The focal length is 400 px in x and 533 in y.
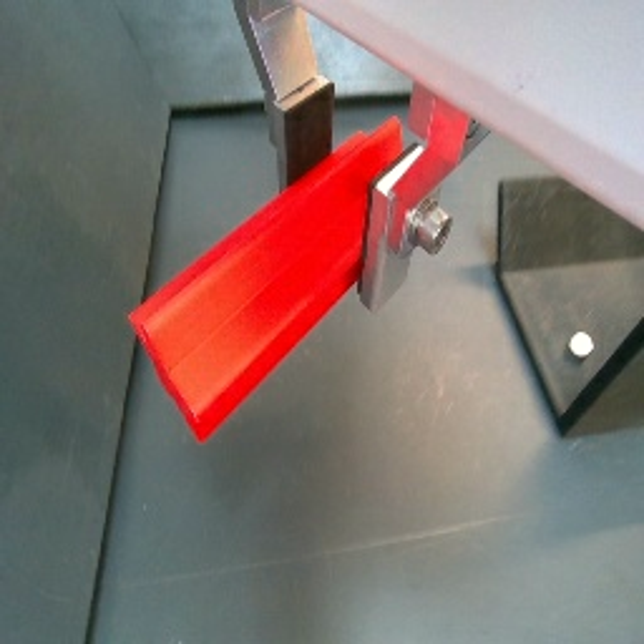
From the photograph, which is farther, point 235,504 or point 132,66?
point 132,66

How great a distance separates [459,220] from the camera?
0.262 m

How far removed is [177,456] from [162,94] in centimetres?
21.7

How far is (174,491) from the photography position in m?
0.172

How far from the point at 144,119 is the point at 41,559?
0.213 m

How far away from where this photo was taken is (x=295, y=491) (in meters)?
0.174

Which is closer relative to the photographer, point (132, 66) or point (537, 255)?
point (537, 255)

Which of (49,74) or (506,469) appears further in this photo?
(49,74)

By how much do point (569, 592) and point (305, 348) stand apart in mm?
140

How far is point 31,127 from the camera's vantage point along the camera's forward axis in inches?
7.54

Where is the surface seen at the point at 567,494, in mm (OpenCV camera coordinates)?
(115, 58, 177)

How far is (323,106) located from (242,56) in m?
0.193

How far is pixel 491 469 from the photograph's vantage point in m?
0.182

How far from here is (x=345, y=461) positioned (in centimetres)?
18.1

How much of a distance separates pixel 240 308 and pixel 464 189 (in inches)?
8.45

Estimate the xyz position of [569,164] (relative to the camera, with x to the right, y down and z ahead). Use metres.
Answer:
(0.039, -0.018, 0.060)

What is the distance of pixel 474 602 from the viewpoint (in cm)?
15.6

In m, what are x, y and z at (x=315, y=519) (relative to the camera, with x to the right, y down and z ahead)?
(0.001, 0.063, 0.169)

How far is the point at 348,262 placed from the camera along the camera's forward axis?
0.435ft

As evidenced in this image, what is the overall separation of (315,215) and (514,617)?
0.460ft

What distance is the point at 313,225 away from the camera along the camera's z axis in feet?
0.432

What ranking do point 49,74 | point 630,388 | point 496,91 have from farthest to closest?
point 49,74 → point 630,388 → point 496,91

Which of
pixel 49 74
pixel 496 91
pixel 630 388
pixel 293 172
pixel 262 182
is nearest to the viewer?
pixel 496 91
